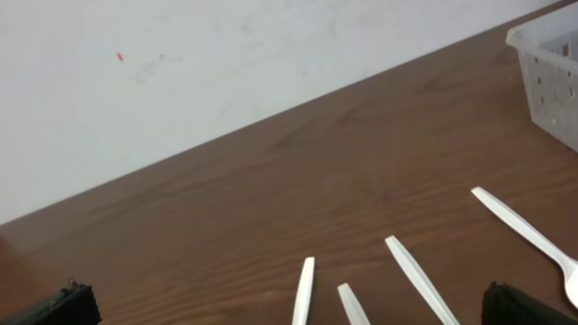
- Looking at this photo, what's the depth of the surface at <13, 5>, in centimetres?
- About 51.1 cm from the camera.
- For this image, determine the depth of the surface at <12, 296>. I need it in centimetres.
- I'd say 47.8 cm.
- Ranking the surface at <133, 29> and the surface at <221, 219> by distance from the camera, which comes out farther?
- The surface at <133, 29>.
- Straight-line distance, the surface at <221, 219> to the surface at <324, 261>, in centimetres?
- Estimated: 14.8 cm.
